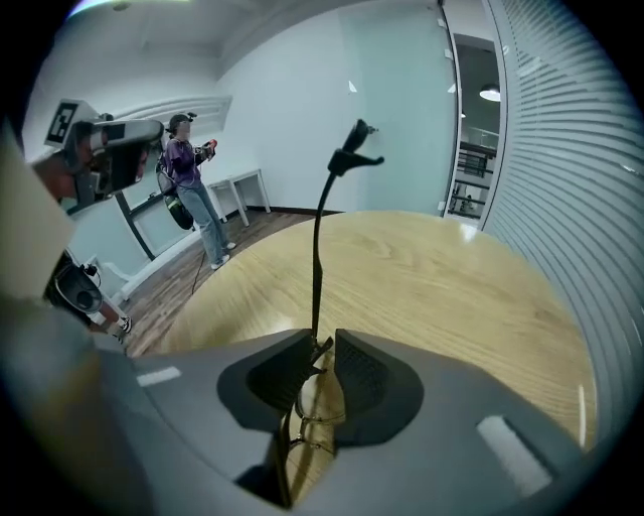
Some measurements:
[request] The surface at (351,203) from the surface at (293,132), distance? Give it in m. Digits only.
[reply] 1.15
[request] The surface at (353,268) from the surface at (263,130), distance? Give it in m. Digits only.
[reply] 2.46
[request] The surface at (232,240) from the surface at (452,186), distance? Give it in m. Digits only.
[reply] 2.68
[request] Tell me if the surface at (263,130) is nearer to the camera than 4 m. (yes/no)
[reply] Yes.
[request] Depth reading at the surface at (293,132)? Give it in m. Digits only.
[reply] 1.54
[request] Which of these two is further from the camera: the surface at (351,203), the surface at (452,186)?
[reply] surface at (351,203)
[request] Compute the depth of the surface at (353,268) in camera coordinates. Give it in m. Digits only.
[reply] 0.20
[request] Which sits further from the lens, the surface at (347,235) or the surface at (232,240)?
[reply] surface at (232,240)
